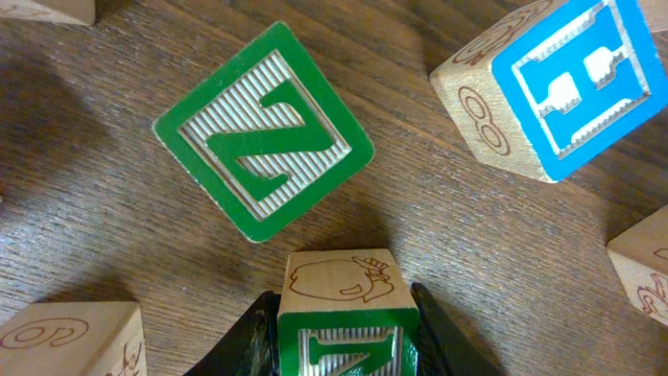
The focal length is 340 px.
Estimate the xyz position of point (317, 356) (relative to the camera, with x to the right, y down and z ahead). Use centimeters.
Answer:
(-0.4, 3.7, 7.5)

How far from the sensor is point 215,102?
6.0cm

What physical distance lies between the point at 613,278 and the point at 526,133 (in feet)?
0.282

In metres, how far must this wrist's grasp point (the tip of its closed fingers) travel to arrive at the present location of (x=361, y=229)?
0.024

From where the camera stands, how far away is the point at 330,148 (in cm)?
6.4

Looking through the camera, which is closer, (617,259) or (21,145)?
(21,145)

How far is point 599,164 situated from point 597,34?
0.057 m

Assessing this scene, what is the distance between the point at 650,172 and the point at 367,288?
0.101 metres

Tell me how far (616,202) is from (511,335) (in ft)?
0.183

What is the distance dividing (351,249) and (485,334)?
0.190 feet

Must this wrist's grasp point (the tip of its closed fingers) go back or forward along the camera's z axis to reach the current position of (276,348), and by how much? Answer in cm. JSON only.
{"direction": "back", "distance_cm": 2.7}

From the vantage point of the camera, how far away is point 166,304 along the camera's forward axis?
99mm

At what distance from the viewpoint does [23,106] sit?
0.271 feet

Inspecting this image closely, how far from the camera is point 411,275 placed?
106 mm

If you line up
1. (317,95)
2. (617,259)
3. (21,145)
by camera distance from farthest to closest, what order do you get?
(617,259)
(21,145)
(317,95)

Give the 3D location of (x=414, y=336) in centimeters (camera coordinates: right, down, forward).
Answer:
(1.8, 3.3, 7.4)

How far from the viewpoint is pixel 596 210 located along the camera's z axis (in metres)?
0.108

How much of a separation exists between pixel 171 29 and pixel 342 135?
2.13 inches

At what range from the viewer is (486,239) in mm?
106

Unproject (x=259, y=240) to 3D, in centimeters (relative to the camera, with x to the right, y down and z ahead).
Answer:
(-1.5, 1.0, 6.6)

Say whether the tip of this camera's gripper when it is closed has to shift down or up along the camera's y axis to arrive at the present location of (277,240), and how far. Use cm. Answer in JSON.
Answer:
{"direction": "up", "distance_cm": 1.9}

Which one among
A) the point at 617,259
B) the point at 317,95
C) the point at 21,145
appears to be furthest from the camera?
the point at 617,259

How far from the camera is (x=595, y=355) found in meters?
0.123

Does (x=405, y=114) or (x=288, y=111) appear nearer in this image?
(x=288, y=111)

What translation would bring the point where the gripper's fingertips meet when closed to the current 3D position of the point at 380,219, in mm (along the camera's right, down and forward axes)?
(14, -24, 5)

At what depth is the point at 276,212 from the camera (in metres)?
0.066

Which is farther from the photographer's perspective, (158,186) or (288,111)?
(158,186)
